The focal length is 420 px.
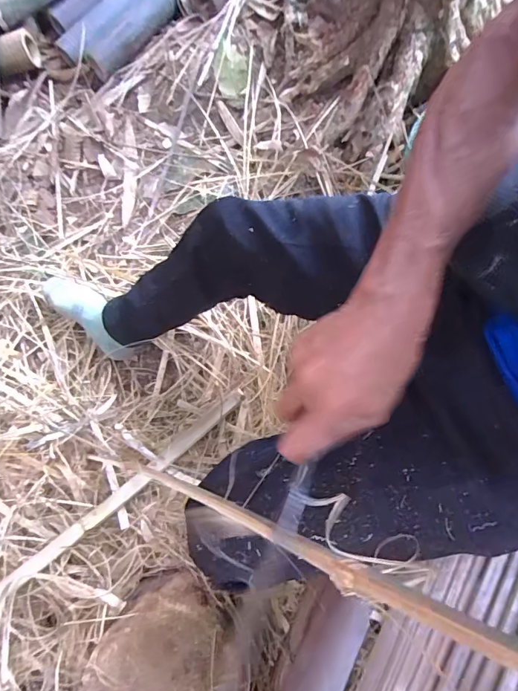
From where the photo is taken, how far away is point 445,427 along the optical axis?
407 mm

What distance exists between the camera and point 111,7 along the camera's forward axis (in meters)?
1.05

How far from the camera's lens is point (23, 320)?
942 mm

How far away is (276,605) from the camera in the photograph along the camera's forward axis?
0.69m

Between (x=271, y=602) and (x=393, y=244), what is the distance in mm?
635

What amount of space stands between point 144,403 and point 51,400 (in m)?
0.19

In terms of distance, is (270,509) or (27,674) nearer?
(270,509)

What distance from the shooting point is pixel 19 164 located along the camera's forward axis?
1.03m

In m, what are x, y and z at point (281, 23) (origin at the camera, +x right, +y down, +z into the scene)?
(0.051, -0.744, 1.012)

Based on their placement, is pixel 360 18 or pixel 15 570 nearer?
pixel 15 570

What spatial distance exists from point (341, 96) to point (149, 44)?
0.49 metres

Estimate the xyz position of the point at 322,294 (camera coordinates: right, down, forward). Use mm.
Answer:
(82, -63, 544)

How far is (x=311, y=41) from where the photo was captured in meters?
0.98

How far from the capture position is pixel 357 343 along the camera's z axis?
295 millimetres

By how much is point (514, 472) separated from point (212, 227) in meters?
0.46

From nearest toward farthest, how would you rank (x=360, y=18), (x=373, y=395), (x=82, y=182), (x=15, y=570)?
(x=373, y=395) → (x=15, y=570) → (x=360, y=18) → (x=82, y=182)

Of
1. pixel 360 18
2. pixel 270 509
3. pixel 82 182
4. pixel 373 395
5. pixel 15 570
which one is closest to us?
pixel 373 395

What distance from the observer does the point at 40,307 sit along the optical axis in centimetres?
93.4

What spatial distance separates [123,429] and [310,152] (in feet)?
2.30

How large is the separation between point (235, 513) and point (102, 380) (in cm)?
64.6

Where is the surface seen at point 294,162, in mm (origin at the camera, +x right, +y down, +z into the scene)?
(77, -393, 929)

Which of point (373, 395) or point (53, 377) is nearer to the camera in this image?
point (373, 395)

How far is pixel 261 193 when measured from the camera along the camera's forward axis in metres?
0.95
